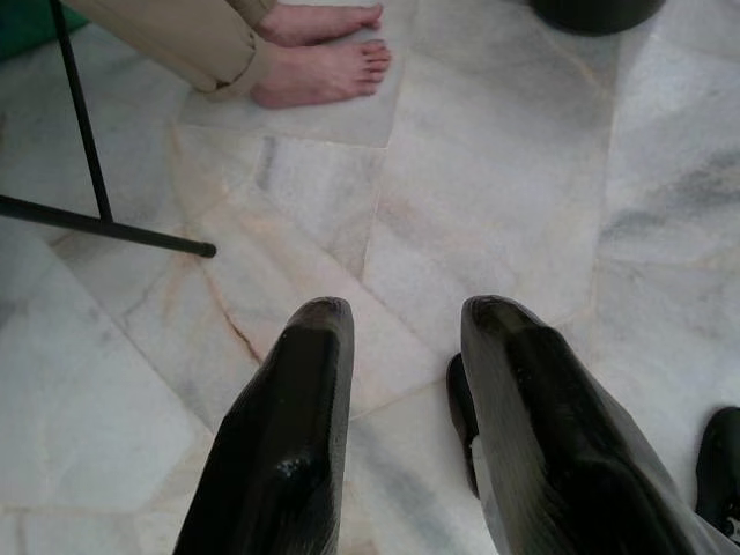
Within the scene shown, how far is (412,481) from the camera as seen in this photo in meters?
0.640

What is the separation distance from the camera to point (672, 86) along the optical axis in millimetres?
704

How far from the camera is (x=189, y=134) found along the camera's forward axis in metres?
0.842

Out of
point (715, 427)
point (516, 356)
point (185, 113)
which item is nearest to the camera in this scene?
point (516, 356)

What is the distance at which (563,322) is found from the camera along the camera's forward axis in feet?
2.145

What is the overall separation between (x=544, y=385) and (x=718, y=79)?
0.853 meters

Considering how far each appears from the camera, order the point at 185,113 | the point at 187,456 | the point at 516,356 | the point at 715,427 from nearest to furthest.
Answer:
the point at 516,356 < the point at 715,427 < the point at 187,456 < the point at 185,113

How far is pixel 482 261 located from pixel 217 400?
17.81 inches

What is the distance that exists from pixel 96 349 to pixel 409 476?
0.555 metres

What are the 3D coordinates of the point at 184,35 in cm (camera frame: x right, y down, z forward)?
(-22.5, -28.4, 55.4)

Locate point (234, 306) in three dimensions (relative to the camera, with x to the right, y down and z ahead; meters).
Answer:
(-0.223, 0.050, 0.745)

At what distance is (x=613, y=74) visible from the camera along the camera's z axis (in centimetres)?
72.2

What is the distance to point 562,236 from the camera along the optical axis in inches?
26.73

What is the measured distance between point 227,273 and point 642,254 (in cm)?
62.4

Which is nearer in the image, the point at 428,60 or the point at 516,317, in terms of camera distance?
the point at 516,317

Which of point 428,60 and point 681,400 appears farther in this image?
point 428,60

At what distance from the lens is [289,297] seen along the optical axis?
2.395 ft

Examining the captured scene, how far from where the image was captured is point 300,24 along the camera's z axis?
0.754m

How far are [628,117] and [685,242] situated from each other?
0.669 ft

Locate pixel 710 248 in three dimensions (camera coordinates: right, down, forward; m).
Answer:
(0.465, -0.038, 0.649)

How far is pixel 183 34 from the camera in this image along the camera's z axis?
552 mm

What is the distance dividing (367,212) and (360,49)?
27.7 cm
